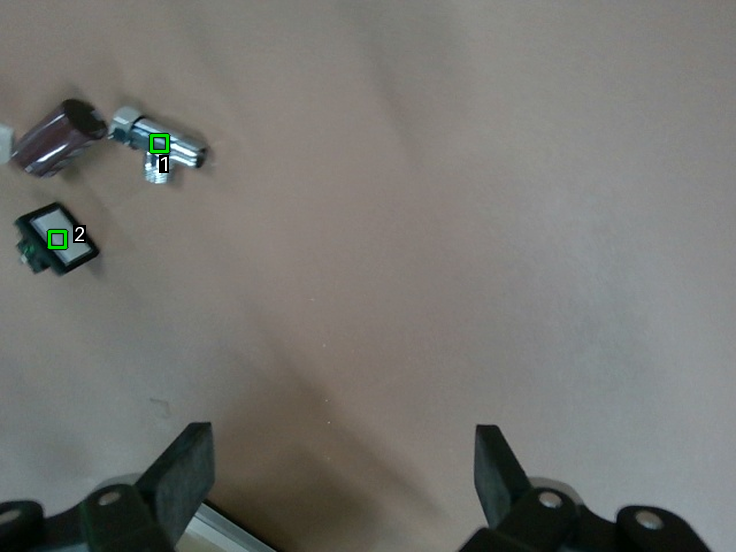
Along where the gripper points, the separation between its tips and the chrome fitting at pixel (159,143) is 13.3 cm.
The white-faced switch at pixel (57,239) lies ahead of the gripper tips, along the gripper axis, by 17.8 cm.
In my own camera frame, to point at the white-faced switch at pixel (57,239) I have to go up.
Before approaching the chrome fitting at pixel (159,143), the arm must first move 12.7 cm to the left and 14.0 cm up.
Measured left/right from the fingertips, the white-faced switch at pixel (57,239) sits 22.9 cm to the left.
